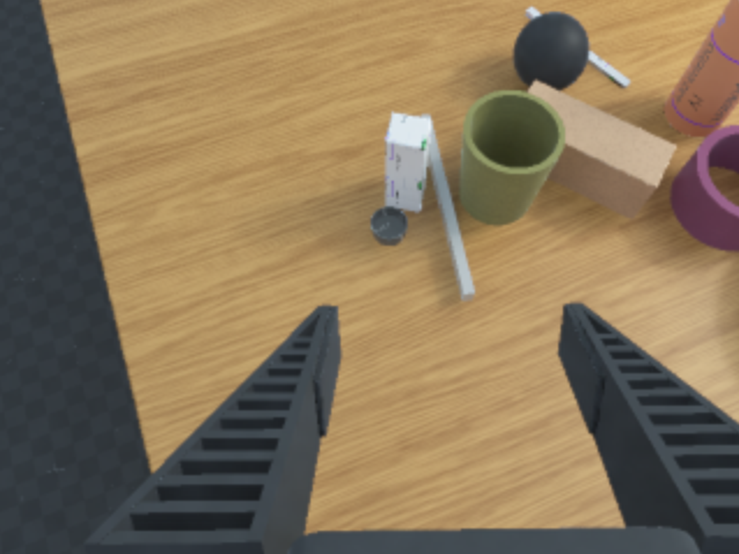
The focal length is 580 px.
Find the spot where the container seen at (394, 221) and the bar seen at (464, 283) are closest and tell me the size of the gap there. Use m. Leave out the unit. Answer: 0.030
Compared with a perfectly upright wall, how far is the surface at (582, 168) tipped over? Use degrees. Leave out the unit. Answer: 1
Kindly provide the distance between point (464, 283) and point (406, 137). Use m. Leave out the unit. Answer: 0.118
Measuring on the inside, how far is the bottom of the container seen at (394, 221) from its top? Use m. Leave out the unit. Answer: 0.011
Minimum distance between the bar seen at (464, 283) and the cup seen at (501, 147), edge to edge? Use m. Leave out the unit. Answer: 0.010
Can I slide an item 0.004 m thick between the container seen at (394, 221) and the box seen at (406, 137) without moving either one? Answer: yes
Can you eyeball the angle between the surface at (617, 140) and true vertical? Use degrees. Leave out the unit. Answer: 90
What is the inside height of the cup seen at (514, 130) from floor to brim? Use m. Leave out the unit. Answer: 0.081
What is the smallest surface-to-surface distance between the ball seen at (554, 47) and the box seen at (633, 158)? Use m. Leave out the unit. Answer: 0.018
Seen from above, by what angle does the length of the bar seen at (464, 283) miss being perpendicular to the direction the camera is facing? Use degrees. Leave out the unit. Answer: 81
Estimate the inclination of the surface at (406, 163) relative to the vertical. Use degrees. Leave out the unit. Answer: 0
